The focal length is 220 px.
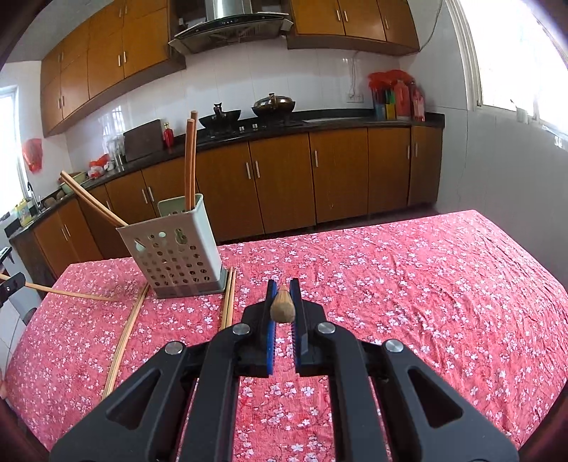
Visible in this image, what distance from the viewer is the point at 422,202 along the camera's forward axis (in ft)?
5.341

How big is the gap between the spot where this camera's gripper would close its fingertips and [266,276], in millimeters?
225

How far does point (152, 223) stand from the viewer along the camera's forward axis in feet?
0.815

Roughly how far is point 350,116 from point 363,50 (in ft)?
2.343

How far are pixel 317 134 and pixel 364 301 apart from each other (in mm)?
1238

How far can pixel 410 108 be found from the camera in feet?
4.557

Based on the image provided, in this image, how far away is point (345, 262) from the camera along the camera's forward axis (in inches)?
13.94

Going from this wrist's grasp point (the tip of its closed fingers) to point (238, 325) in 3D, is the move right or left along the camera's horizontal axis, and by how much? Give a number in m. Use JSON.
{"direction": "left", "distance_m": 0.019}

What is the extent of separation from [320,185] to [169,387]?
4.874 ft

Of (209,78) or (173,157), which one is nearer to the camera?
(173,157)

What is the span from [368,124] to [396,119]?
0.441 metres

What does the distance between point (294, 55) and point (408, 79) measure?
1.035 metres

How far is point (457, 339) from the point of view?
18.4 cm

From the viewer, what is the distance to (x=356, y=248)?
38.5 centimetres

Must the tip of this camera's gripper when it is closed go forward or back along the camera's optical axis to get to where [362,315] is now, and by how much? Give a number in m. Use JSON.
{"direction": "forward", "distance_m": 0.128}

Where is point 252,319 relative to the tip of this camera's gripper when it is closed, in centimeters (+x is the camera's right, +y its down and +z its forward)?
(-1.4, 0.1, -4.1)

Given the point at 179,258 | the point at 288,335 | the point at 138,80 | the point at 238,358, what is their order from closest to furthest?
the point at 238,358 < the point at 288,335 < the point at 179,258 < the point at 138,80

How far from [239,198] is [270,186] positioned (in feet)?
0.725

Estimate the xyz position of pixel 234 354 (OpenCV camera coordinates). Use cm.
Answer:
(-1.7, 4.3, 6.6)

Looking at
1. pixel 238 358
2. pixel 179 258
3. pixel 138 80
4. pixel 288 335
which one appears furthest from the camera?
pixel 138 80

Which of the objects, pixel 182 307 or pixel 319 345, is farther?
pixel 182 307

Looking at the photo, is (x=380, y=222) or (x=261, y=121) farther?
(x=380, y=222)

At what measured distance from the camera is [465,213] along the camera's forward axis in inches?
17.27

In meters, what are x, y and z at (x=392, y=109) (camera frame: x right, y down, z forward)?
(0.942, -1.045, 1.516)

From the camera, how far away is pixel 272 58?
1.444 m

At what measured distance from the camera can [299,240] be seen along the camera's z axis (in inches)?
16.85

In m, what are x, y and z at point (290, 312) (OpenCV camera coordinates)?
(0.003, 0.032, 0.082)
